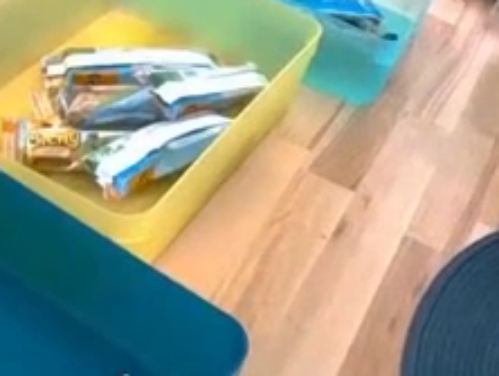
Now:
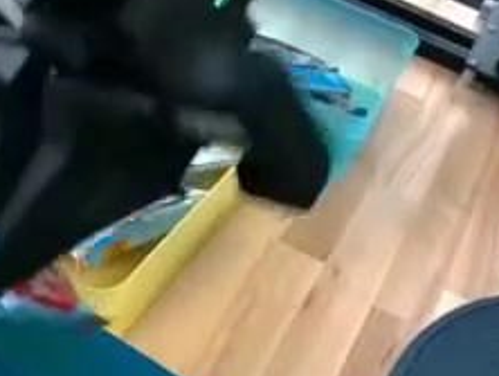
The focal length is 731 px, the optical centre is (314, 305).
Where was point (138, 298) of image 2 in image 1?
[166, 225]
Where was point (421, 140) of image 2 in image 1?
[453, 67]
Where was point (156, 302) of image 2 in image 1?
[185, 230]
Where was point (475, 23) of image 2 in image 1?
out of view
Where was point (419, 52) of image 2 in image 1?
out of view
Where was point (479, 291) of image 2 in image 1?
out of view
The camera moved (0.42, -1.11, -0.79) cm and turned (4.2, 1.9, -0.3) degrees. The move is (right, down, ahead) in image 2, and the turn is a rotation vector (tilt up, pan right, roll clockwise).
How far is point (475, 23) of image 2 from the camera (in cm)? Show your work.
Same point in image 1: out of view, so can't triangulate
Depth by eye ~ 86.1 cm
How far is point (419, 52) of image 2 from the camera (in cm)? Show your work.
Same point in image 1: out of view, so can't triangulate
Depth by eye ~ 80.1 cm
